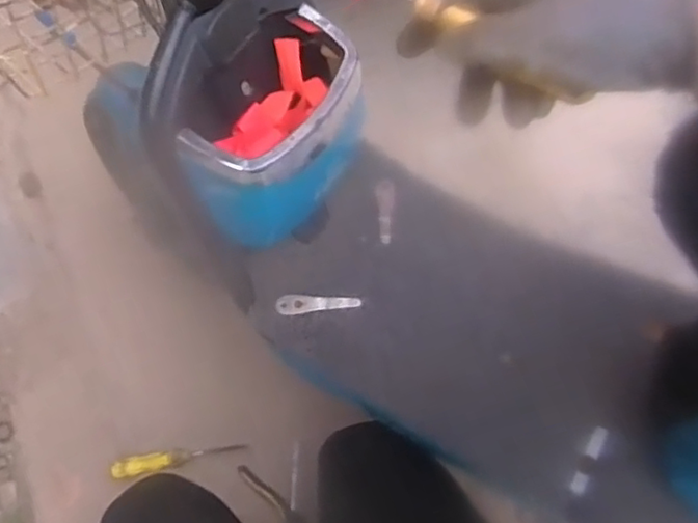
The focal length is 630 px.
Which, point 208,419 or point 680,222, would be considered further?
point 208,419

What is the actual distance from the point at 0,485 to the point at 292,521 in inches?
19.12

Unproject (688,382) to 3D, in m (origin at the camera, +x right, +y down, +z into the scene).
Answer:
(0.296, 0.106, 0.555)

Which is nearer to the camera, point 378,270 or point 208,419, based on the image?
point 378,270

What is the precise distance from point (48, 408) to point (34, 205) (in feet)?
1.34

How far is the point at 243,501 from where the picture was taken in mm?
951

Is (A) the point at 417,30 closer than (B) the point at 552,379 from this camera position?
Yes

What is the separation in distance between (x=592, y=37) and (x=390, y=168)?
1.687ft

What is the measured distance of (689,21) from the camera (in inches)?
11.93

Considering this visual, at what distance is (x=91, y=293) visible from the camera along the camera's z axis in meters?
1.11

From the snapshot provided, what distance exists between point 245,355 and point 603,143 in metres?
0.66

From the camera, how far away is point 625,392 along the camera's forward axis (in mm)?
652

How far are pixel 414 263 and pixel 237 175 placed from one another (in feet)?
0.91

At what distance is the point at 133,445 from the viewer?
986 mm

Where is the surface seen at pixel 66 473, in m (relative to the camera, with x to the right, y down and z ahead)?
(-0.435, 0.328, 0.979)

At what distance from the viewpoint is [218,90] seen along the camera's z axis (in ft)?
1.95

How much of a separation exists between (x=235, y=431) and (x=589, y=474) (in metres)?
0.57

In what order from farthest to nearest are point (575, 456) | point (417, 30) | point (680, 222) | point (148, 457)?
point (148, 457) → point (575, 456) → point (417, 30) → point (680, 222)

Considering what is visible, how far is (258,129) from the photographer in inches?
23.79

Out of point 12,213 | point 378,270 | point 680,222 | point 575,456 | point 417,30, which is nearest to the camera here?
point 680,222

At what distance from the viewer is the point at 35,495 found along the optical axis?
978mm

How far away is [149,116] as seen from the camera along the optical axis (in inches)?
21.38

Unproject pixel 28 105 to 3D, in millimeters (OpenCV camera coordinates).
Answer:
(-696, -340, 1379)
